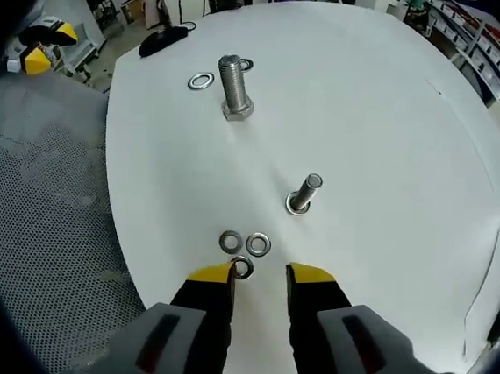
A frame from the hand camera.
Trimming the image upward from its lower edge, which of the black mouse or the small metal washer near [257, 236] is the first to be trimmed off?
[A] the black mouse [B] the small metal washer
B
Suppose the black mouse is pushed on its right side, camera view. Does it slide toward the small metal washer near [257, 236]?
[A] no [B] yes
A
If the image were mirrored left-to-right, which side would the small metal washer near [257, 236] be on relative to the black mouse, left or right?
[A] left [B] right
A
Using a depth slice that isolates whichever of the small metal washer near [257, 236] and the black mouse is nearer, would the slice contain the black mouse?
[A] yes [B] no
B
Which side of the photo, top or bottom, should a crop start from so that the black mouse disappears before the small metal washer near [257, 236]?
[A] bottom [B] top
B
